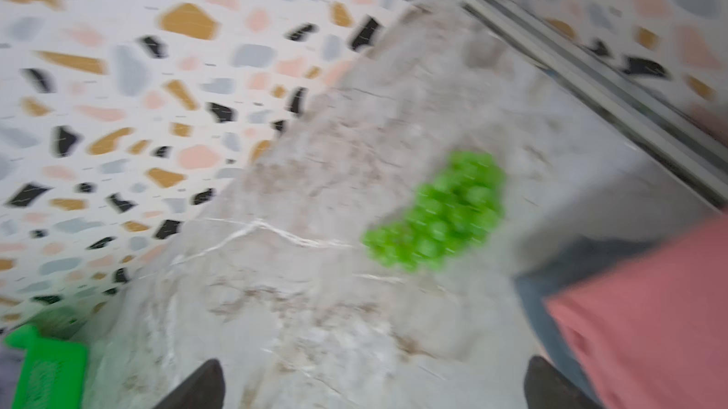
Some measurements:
How much further along its pointing direction must the tool tip go to reach the level of the coral cloth at pixel (692,333)? Answer in centimetres. Reply in plain English.
Answer:
5.0 centimetres along the approach axis.
gripper to the coral cloth at pixel (692,333): go left or go right? Reply in plain English.
Answer:
I'm going with right.
